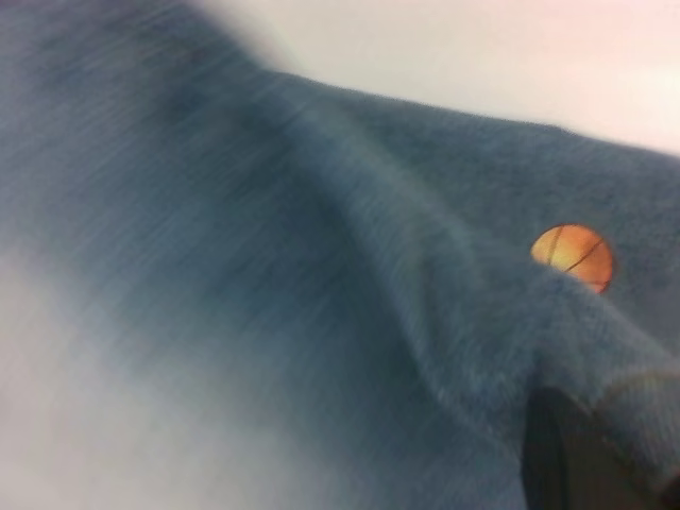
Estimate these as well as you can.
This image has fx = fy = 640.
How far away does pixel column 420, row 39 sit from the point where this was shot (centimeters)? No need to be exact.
The camera is 32 centimeters from pixel column 420, row 39.

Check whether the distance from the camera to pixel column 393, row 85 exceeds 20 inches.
no

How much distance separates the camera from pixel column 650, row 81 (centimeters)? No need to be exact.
Its depth is about 27 centimeters.

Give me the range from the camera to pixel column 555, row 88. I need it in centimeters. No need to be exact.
About 29 centimeters.

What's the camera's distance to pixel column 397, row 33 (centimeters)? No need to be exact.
Somewhere near 33 centimeters.

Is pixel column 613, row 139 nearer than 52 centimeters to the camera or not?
yes

